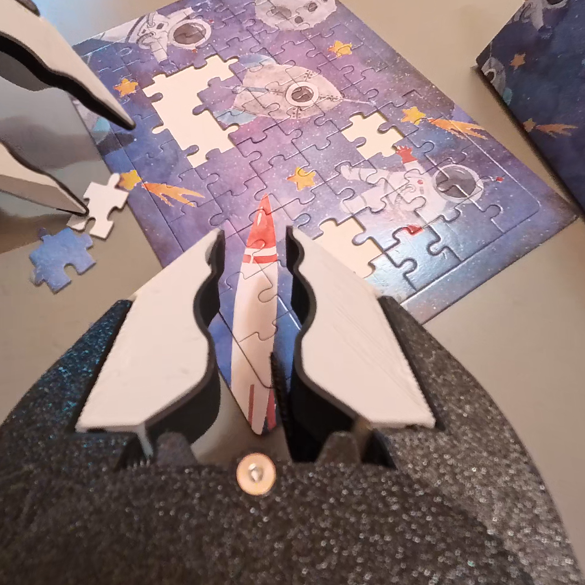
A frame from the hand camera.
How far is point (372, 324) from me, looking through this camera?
Around 3.5 inches

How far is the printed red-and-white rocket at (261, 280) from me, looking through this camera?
Around 7.0 inches

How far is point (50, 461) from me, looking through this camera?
Around 2.2 inches

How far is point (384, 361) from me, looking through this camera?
Around 3.1 inches

